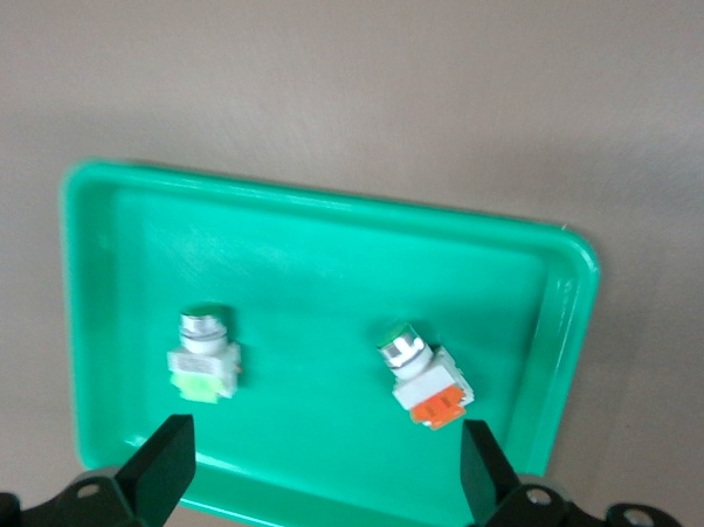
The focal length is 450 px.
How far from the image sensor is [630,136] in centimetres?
24.7

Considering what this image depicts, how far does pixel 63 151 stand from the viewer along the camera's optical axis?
0.317 meters

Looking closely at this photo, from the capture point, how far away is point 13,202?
13.20 inches

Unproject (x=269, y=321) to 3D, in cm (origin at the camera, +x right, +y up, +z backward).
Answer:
(-5.8, -4.1, -31.8)

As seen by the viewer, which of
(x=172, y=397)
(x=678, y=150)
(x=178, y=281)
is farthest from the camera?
(x=172, y=397)

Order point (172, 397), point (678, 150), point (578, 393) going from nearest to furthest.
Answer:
point (678, 150) → point (578, 393) → point (172, 397)

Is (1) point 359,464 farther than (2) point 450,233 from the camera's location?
Yes

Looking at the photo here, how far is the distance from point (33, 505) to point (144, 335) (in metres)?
0.220

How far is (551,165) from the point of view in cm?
25.9

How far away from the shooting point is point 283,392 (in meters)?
0.330

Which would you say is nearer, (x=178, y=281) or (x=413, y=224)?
(x=413, y=224)

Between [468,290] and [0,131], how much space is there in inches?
13.49

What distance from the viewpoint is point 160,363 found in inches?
13.63

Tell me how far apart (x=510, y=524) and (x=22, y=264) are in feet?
1.268

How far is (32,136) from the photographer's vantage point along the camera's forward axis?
319 millimetres

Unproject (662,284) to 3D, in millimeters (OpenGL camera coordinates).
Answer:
(182, -12, -261)

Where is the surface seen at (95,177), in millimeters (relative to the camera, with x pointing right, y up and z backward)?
(-165, 55, -292)

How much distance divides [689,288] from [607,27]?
153mm

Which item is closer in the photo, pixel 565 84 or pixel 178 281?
pixel 565 84

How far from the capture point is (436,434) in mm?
312

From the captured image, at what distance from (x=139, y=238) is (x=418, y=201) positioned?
198mm

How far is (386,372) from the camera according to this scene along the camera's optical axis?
30.9 cm
